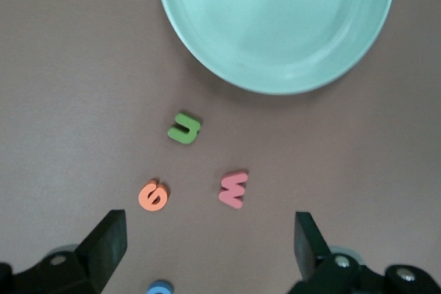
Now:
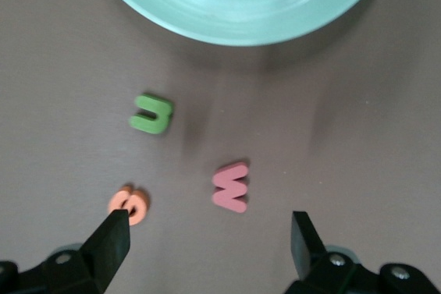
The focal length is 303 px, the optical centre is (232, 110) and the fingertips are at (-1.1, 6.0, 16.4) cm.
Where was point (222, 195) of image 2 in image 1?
[226, 194]
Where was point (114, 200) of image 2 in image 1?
[143, 191]
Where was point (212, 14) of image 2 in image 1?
[242, 64]
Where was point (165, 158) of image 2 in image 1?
[188, 162]
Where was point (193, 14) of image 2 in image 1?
[230, 62]
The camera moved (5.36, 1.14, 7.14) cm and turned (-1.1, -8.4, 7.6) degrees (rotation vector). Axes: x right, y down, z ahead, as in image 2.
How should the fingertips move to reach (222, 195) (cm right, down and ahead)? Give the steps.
Match in image 1: (226, 194)
Lens distortion: small
Without the rotation = (226, 194) rotated by (1.1, 8.4, -7.6) degrees = (281, 186)
Disparity in x = 281 - 222 = 59 px
Pixels from centre = 281 - 232 = 49 px
Depth = (focal length * move right - pixels from centre * move ahead) / disparity = (303 * 5.36 - 49 * 7.14) / 59 = (1624.08 - 349.86) / 59 = 1274.22 / 59 = 21.6 cm
Right of the camera = (x - centre x) * depth / focal length = (222 - 232) * 21.6 / 303 = -0.7 cm
Down from the camera = (y - centre y) * depth / focal length = (195 - 110) * 21.6 / 303 = 6.1 cm
From the fingertips = (right, down, depth) - fingertips = (-0.7, 6.1, 21.6) - (-1.1, 6.0, 16.4) = (0.4, 0.1, 5.2) cm
Is that point where the fingertips would close? no
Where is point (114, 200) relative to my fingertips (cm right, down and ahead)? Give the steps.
Match in image 1: (143, 191)
Lens distortion: small
Without the rotation = (143, 191) rotated by (1.1, 8.4, -7.6) degrees = (200, 190)
Disparity in x = 200 - 114 = 86 px
Pixels from centre = 200 - 232 = -32 px
Depth = (focal length * move right - pixels from centre * move ahead) / disparity = (303 * 5.36 - (-32) * 7.14) / 86 = (1624.08 - (-228.48)) / 86 = 1852.56 / 86 = 21.5 cm
Right of the camera ~ -8.5 cm
Down from the camera ~ 6.5 cm
From the fingertips = (right, down, depth) - fingertips = (-8.5, 6.5, 21.5) - (-1.1, 6.0, 16.4) = (-7.4, 0.5, 5.1) cm
Is that point where the fingertips would close? no
